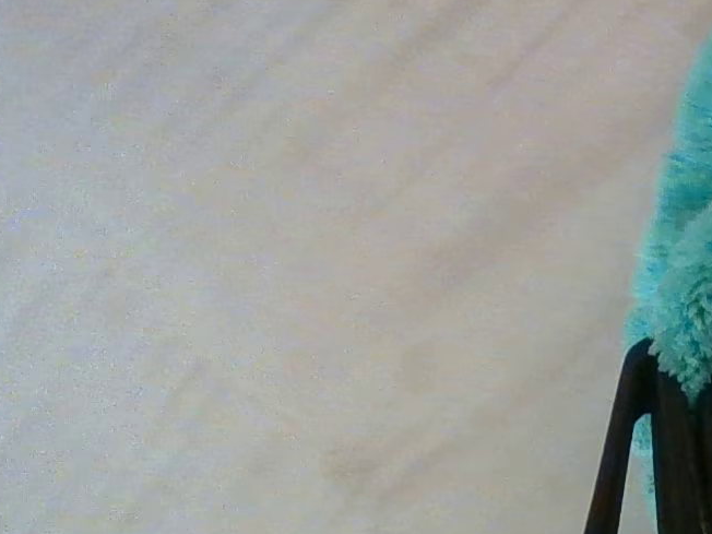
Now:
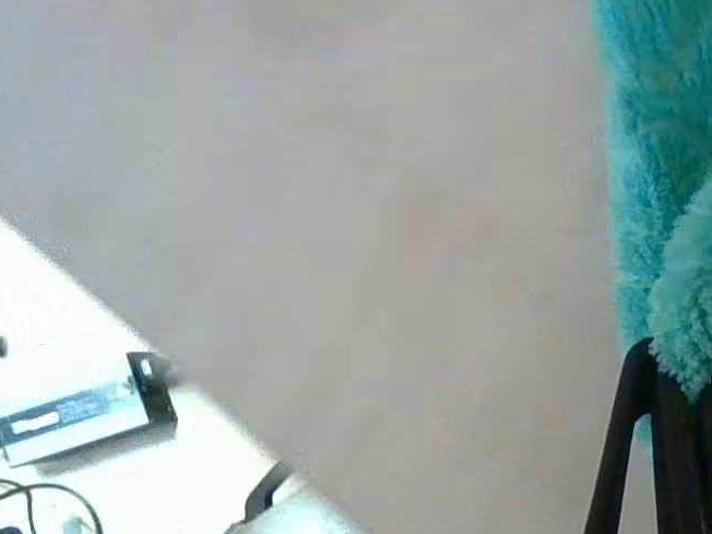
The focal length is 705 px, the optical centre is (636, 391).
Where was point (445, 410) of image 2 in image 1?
out of view
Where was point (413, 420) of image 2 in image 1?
out of view
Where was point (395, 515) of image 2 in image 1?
out of view
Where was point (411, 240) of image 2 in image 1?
out of view
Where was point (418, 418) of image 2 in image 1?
out of view
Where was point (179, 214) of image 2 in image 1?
out of view
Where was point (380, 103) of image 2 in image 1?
out of view
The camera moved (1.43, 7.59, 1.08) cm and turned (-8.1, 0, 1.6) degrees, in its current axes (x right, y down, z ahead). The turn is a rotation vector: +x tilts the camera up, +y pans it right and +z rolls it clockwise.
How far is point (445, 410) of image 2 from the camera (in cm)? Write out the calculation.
Same point in image 1: out of view, so can't triangulate
Depth by eye: about 14.7 cm
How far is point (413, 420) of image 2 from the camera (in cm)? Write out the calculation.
Same point in image 1: out of view, so can't triangulate
Depth by eye: about 14.8 cm
